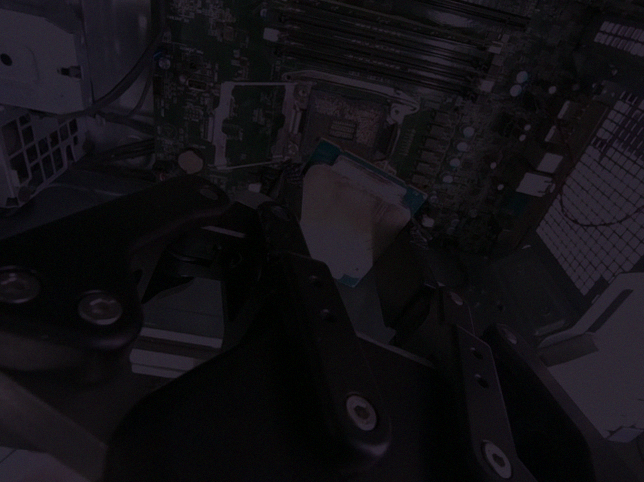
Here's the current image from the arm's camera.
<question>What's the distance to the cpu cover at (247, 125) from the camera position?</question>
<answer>0.305 metres.</answer>
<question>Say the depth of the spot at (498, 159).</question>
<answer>0.314 metres.</answer>
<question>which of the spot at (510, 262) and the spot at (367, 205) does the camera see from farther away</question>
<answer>The spot at (510, 262).</answer>
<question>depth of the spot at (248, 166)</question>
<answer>0.326 metres.</answer>
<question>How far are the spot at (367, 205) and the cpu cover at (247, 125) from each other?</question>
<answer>0.193 metres.</answer>
